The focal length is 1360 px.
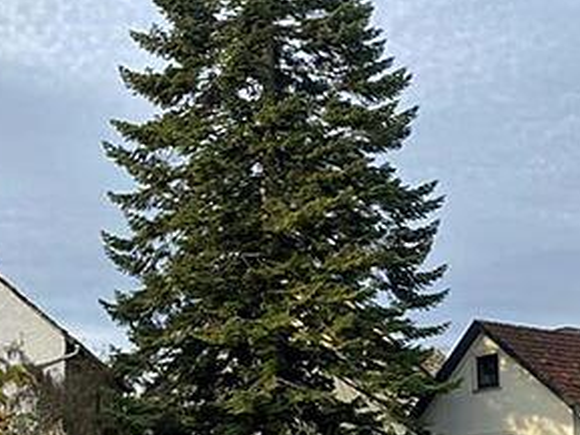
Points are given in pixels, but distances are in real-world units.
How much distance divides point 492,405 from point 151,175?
10686mm

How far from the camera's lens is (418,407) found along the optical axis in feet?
114

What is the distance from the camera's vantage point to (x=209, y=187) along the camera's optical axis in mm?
30054

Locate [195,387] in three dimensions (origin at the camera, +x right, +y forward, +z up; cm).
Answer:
(-209, 3002, -379)

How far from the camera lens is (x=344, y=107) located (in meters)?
30.4

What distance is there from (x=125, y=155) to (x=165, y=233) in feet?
7.77

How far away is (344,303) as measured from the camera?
28.7 meters

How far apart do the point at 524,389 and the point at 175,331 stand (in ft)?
31.6

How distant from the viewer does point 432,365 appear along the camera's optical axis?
42245mm

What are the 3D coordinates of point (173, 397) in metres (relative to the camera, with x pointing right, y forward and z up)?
(-2.55, 29.65, -3.96)

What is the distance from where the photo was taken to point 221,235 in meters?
29.8

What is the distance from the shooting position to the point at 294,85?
3183 cm

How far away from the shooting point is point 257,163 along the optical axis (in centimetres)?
3062

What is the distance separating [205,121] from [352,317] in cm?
582

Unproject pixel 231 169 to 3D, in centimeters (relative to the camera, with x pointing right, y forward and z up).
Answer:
(-128, 3009, 106)

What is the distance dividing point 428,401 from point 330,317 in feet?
27.1

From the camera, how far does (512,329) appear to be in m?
35.1

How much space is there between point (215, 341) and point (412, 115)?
719cm
